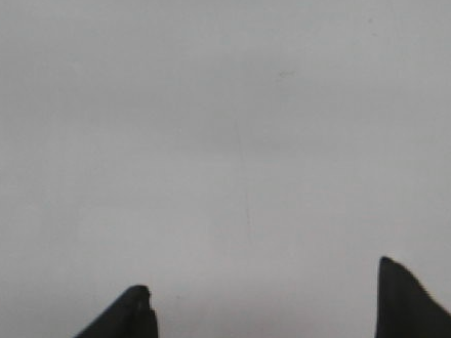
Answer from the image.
Forward distance along the approach axis, fingertips to the whiteboard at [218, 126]? Report lengths in centimetres. A rough figure will do. Don't use digits.
Nineteen centimetres.
Should the end effector go left or right so it's aligned with the whiteboard?
Left.
